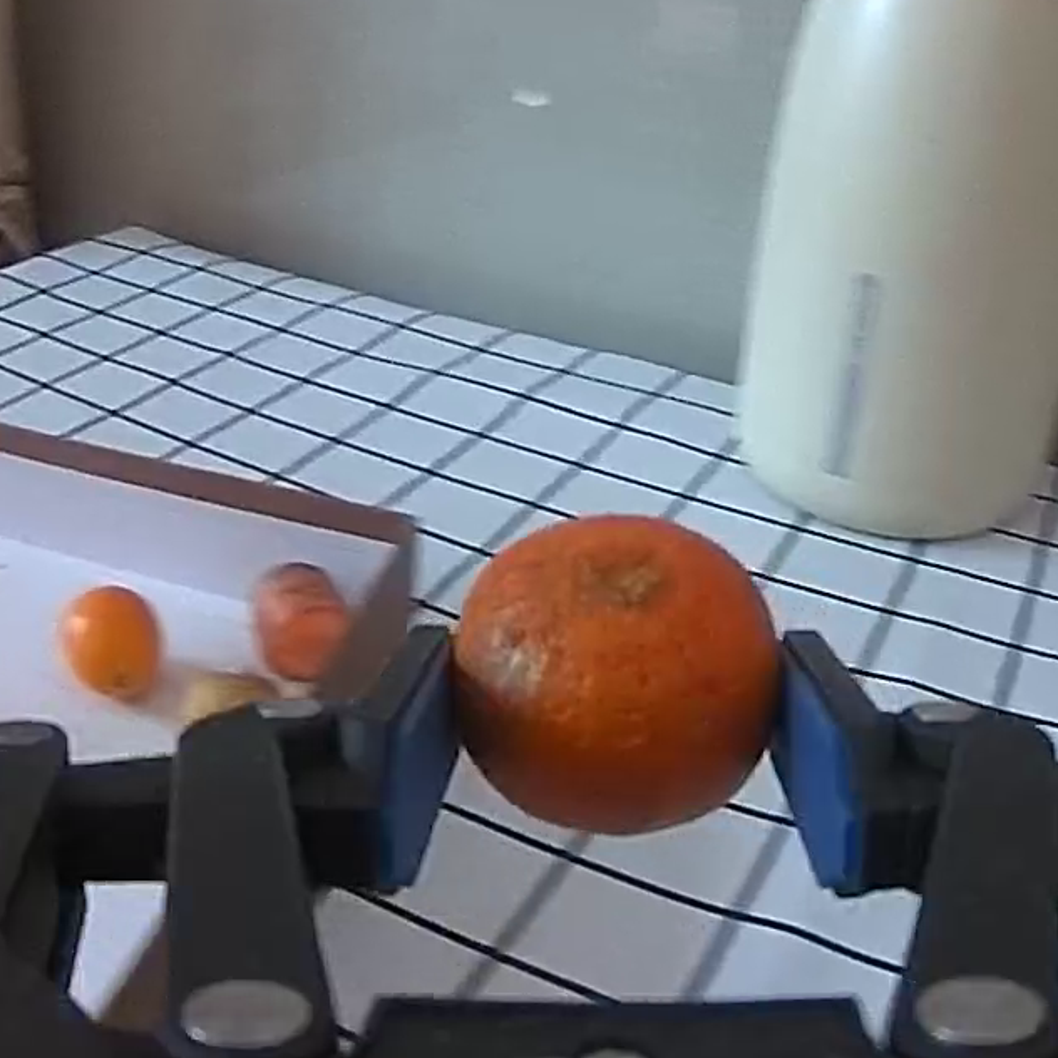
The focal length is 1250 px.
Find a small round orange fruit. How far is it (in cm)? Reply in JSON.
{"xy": [615, 648], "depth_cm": 12.8}
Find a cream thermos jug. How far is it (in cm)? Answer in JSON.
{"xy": [931, 203], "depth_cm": 43.2}
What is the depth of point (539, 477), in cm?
50.7
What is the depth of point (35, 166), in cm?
80.5
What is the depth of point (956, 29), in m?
0.415
